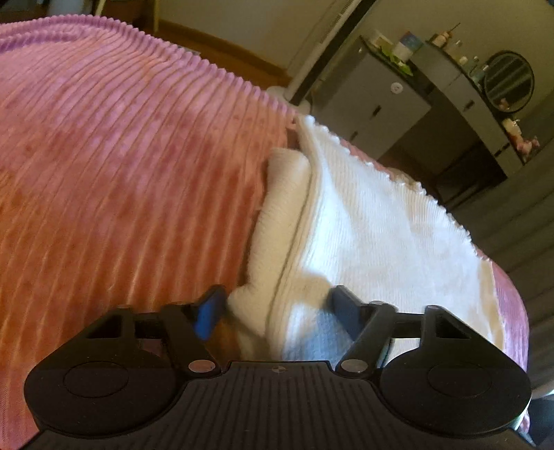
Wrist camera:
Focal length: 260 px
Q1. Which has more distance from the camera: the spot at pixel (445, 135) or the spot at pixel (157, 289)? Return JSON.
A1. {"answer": "spot at pixel (445, 135)"}

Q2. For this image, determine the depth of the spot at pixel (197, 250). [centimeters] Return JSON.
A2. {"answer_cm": 15.7}

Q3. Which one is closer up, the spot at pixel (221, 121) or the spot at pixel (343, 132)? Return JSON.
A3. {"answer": "spot at pixel (221, 121)"}

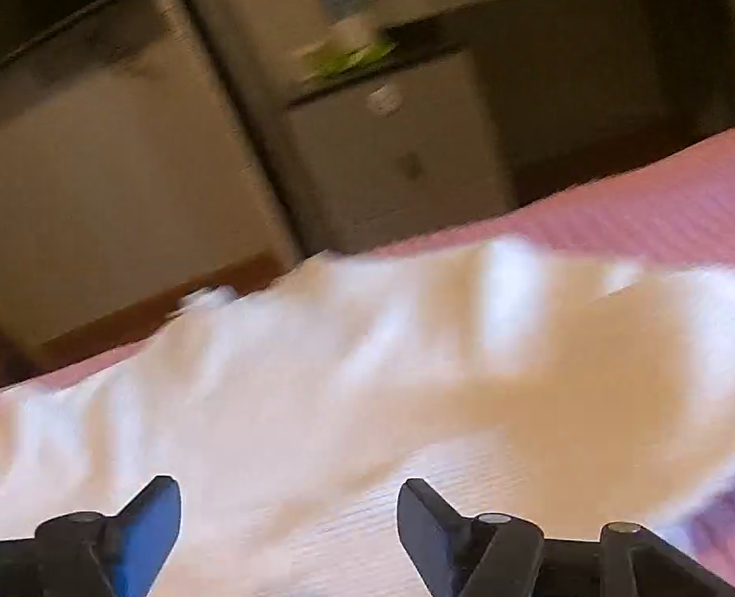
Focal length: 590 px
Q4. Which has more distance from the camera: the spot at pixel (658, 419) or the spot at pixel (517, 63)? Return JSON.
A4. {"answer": "spot at pixel (517, 63)"}

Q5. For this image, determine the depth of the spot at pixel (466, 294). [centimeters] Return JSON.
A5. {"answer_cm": 31.8}

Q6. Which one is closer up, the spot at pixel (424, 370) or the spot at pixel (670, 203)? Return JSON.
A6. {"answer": "spot at pixel (424, 370)"}

